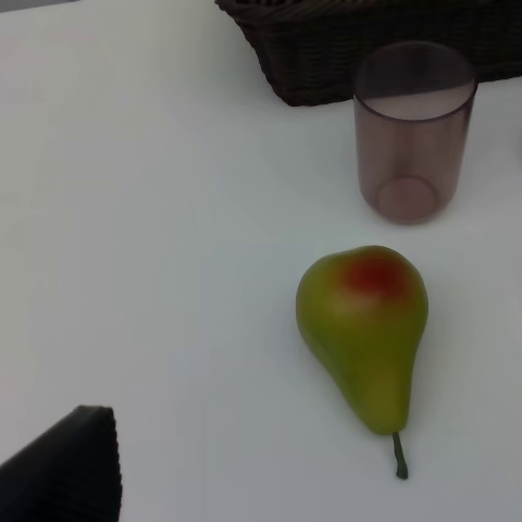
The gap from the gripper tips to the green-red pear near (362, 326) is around 211mm.
